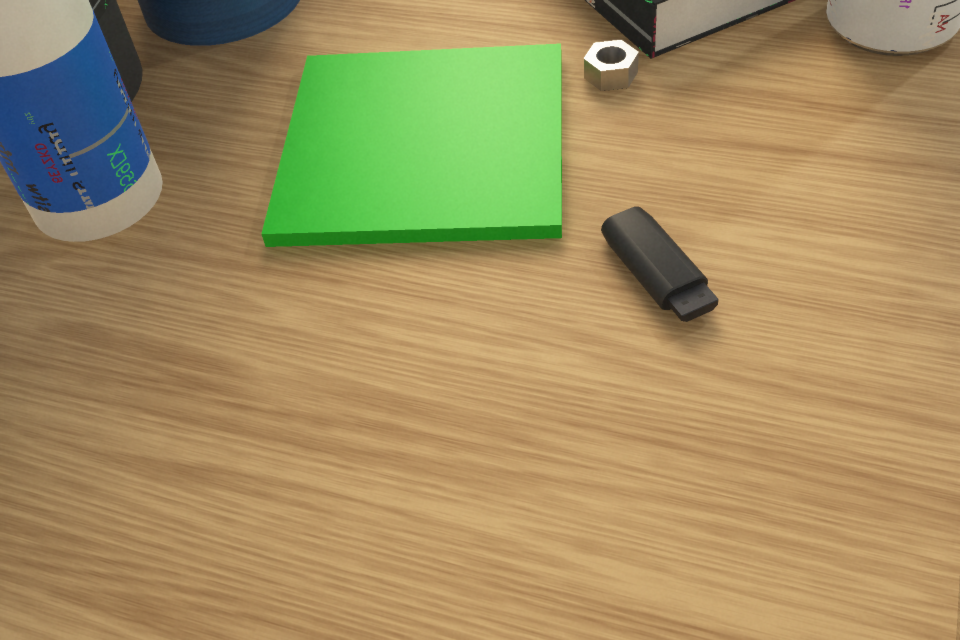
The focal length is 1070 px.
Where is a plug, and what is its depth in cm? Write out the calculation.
Location: (659, 264)
Edge pixels: (639, 281), (679, 248)
Size in the image = sqrt((679 - 639)^2 + (281 - 248)^2) = 52 px
Actual size: about 1.8 cm
Depth = focal length * actual size / size in the image = 1070 * 1.8 / 52 = 37.0 cm
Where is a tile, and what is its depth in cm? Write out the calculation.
Location: (422, 148)
Edge pixels: (283, 149), (561, 141)
Size in the image = sqrt((561 - 283)^2 + (149 - 141)^2) = 278 px
Actual size: about 10.8 cm
Depth = focal length * actual size / size in the image = 1070 * 10.8 / 278 = 41.6 cm
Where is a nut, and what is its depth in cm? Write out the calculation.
Location: (611, 65)
Edge pixels: (584, 65), (637, 65)
Size in the image = 637 - 584 = 53 px
Actual size: about 2.1 cm
Depth = focal length * actual size / size in the image = 1070 * 2.1 / 53 = 42.4 cm
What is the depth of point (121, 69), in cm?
44.7
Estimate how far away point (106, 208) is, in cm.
39.4
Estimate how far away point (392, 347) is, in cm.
35.4
